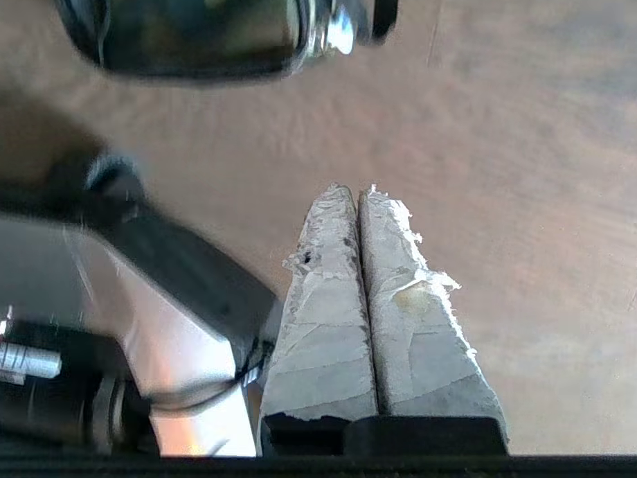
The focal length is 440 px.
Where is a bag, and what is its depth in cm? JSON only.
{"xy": [158, 28], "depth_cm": 36.7}
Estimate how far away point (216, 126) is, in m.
0.56
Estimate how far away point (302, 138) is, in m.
0.55
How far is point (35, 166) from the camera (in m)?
0.61
